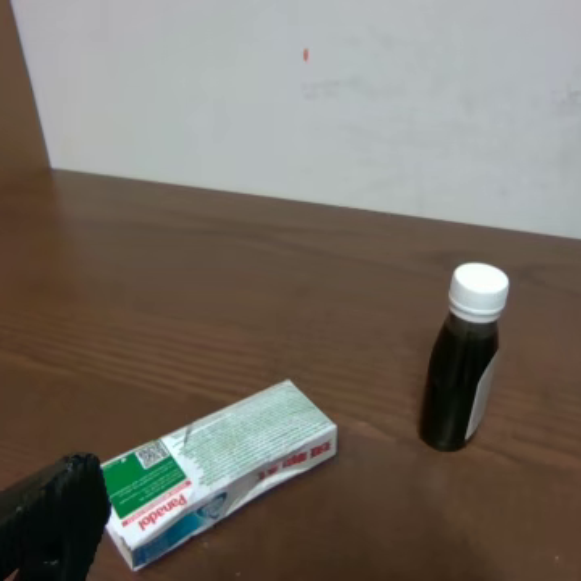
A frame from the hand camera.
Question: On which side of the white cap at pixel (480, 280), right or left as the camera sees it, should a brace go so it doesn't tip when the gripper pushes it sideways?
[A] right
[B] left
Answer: [A]

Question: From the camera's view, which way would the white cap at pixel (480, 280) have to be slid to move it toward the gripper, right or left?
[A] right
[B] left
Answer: [B]

